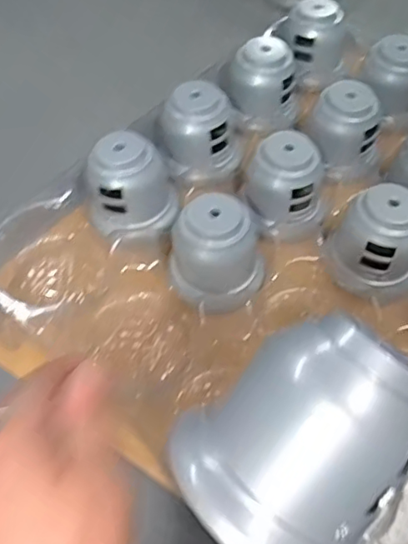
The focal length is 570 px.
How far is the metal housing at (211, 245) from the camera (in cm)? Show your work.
Endpoints: (216, 192), (216, 313)
True span ≈ 10.6 cm
Apparent span = 313 - 192 = 121 px
Depth = focal length · true span / apparent span = 570 · 10.6 / 121 = 49.9 cm
